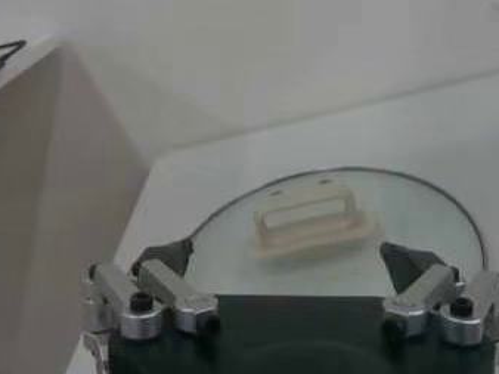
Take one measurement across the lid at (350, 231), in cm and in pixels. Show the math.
Physical size: about 26.9 cm
Edge pixels: (199, 229), (478, 234)
Size in pixels = sqrt((478 - 199)^2 + (234 - 229)^2) = 279 px
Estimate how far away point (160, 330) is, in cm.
14.9
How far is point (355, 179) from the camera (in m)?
0.52
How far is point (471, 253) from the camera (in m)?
0.39
